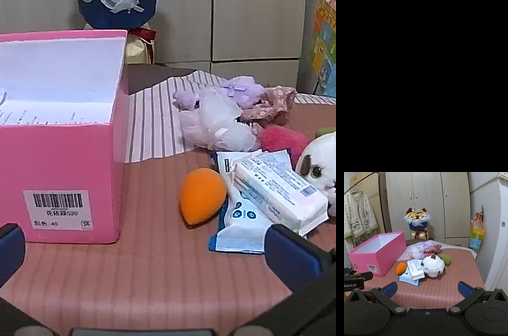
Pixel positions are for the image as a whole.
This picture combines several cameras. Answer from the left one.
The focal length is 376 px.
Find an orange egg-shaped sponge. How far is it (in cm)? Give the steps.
Location: (202, 194)
Edge pixels: (202, 168), (202, 224)
Size in pixels = 224 - 168 = 56 px
Actual size: about 4.9 cm
Depth = focal length * actual size / size in pixels = 376 * 4.9 / 56 = 32.9 cm
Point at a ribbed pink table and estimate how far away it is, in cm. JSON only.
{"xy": [161, 281], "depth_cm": 26.2}
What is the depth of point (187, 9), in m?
1.124
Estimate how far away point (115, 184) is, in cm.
28.6
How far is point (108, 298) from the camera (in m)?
0.247
